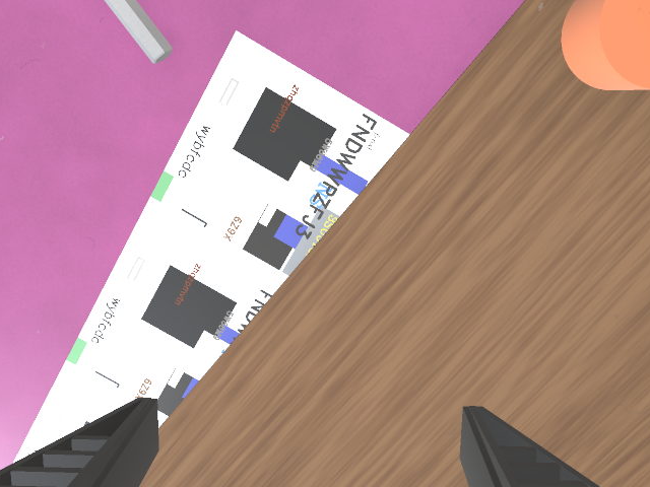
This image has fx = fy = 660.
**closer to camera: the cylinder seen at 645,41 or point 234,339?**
cylinder seen at 645,41

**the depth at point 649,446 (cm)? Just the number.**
26.1

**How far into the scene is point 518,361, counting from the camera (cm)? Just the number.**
25.7

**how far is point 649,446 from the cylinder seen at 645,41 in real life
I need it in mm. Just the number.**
162

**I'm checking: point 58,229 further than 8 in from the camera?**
yes

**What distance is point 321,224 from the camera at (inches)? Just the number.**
10.0

